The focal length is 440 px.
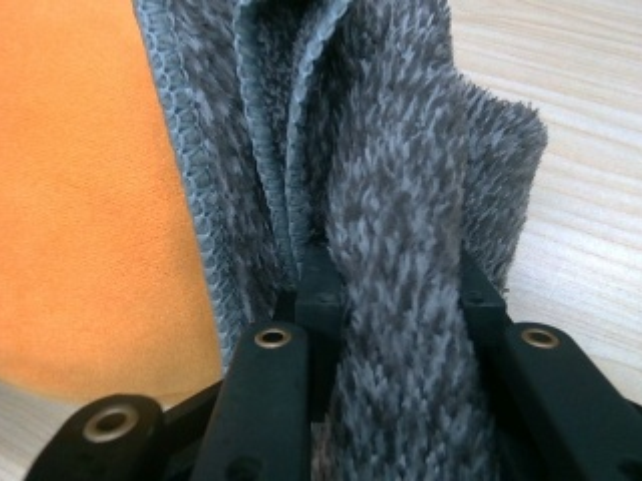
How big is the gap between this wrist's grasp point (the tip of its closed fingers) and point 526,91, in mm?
148

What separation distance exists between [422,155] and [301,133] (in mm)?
26

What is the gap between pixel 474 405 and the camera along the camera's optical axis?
6.7cm

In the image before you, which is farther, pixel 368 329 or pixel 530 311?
pixel 530 311

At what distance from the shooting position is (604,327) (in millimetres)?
153

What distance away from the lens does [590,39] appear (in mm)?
214

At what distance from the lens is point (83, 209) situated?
0.098 metres

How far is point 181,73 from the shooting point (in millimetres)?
89

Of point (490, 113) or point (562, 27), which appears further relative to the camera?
point (562, 27)

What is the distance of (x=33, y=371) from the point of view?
97mm

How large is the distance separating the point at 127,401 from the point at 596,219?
180 mm

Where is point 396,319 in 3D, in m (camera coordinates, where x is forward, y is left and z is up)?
(0.071, -0.012, -0.013)

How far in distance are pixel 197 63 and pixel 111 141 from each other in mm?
28

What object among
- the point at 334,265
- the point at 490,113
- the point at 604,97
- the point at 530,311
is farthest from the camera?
the point at 604,97

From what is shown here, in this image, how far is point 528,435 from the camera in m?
0.060

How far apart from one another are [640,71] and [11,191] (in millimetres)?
256

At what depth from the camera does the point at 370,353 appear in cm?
7.1

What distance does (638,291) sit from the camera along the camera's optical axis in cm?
15.7

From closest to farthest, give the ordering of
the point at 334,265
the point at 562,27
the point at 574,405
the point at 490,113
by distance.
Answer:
the point at 574,405 → the point at 334,265 → the point at 490,113 → the point at 562,27

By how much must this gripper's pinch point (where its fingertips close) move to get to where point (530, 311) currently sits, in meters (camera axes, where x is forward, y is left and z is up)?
(0.047, -0.064, -0.020)

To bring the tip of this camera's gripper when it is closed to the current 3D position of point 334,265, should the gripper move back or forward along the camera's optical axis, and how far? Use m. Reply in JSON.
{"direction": "back", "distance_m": 0.028}

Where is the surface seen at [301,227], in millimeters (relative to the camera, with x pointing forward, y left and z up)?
(92, 4, 3)

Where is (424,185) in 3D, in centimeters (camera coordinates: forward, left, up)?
(7.5, -1.8, 1.0)

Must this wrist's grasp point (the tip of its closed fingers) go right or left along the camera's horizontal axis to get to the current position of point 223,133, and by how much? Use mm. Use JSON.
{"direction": "left", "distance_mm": 35}

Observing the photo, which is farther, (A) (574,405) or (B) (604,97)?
(B) (604,97)
